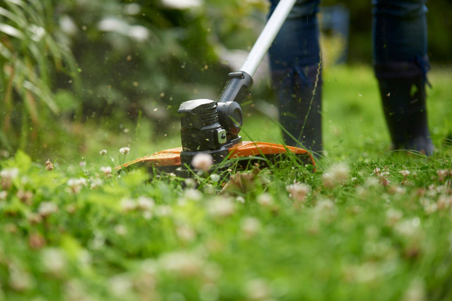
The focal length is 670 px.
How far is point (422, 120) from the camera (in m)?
1.43
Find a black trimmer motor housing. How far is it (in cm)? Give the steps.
Location: (213, 123)
Edge pixels: (178, 175), (247, 73)
Size in pixels = sqrt((247 - 178)^2 + (175 - 73)^2) = 123 px
Physical size ≈ 19.9 cm
Distance = focal length * physical size / size in pixels = 670 * 19.9 / 123 = 108.4 cm
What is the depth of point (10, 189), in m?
0.95
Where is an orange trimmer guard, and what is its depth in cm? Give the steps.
Location: (234, 151)
Edge pixels: (116, 168), (306, 150)
Size in pixels = sqrt((306 - 116)^2 + (168 - 150)^2) = 191 px
Physical size ≈ 31.8 cm
Distance = focal length * physical size / size in pixels = 670 * 31.8 / 191 = 111.5 cm
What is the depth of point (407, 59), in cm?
143.2
